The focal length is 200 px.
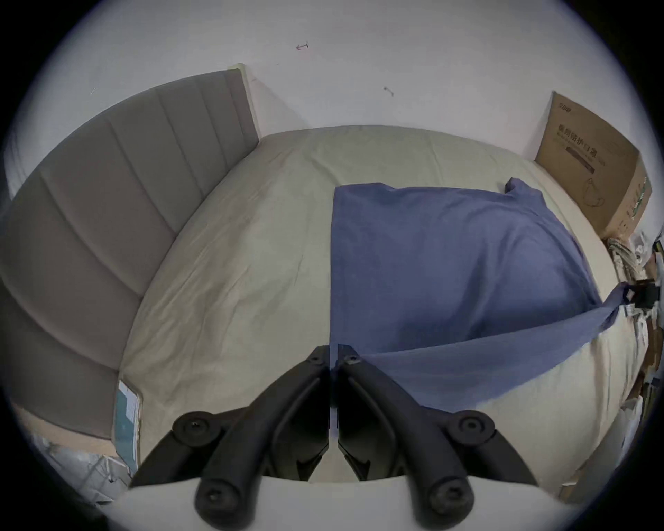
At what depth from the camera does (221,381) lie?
18.8 centimetres

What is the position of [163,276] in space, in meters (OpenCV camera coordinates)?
(-0.339, 0.020, 0.300)

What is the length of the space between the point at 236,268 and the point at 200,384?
0.18 m

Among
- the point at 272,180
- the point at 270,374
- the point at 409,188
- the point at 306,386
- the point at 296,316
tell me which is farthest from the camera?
the point at 272,180

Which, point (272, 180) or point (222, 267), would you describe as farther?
point (272, 180)

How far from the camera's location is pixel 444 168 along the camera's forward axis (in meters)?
0.44

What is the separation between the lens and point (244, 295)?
0.26 metres

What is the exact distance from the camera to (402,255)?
27.4 cm

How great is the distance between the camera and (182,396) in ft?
0.56

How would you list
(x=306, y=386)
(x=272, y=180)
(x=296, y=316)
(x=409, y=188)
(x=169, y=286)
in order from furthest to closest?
(x=272, y=180), (x=409, y=188), (x=169, y=286), (x=296, y=316), (x=306, y=386)

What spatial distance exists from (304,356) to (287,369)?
0.079ft

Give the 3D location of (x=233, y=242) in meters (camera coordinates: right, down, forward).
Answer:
(-0.179, -0.044, 0.326)

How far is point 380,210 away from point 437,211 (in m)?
0.11

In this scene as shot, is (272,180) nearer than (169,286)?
No

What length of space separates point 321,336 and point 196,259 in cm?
27.7

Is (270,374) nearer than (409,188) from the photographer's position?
Yes

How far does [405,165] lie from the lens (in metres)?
0.44

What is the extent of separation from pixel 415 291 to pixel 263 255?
22.9 cm

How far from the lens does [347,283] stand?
10.07 inches

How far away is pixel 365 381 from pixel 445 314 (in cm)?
19.2

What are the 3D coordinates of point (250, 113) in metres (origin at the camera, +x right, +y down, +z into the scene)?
(-0.337, -0.628, 0.600)

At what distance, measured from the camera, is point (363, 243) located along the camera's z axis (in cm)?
29.3

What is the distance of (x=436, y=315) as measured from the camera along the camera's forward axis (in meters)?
0.22
